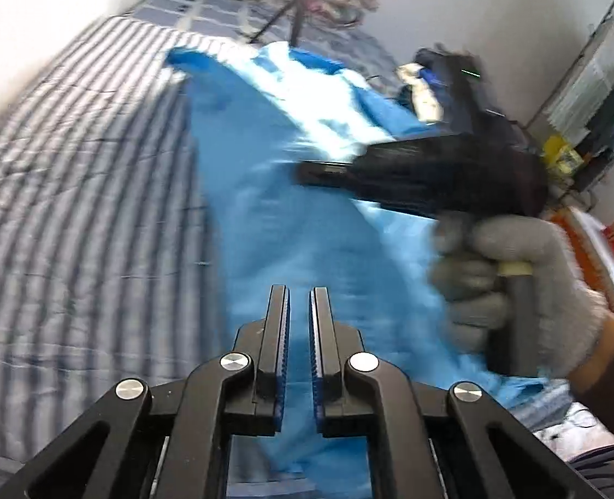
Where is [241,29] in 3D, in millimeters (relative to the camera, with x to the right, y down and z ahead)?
(-165, -558, 716)

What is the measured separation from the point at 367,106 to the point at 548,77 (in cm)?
208.5

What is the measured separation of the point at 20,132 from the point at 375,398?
0.406m

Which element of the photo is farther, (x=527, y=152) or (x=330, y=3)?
(x=330, y=3)

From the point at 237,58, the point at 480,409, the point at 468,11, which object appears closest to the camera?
the point at 480,409

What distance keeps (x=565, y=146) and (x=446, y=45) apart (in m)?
1.210

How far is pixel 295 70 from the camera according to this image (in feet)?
1.931

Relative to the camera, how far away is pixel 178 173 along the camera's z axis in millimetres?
333

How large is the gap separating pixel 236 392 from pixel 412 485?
0.045m

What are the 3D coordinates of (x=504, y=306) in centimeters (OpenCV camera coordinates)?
(10.1, 3.2, 15.0)

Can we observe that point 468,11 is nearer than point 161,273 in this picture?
No

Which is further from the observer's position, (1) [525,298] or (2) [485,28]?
(2) [485,28]

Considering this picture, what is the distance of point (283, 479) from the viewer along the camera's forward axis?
210 mm

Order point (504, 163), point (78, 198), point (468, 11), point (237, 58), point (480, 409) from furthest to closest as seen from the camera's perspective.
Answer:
point (468, 11)
point (237, 58)
point (78, 198)
point (504, 163)
point (480, 409)

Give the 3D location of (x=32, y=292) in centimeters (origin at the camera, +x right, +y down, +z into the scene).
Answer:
(-20.8, 4.0, 19.3)

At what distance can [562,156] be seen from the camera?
1882 millimetres

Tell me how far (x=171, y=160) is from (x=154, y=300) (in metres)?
0.168

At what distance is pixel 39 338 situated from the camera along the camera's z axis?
7.01 inches

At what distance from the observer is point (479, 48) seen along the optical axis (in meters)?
1.565

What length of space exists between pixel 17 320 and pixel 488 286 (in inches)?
12.03

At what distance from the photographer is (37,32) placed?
11.87 inches

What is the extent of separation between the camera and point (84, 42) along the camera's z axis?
15.26 inches

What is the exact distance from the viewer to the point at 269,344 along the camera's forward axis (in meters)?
0.090
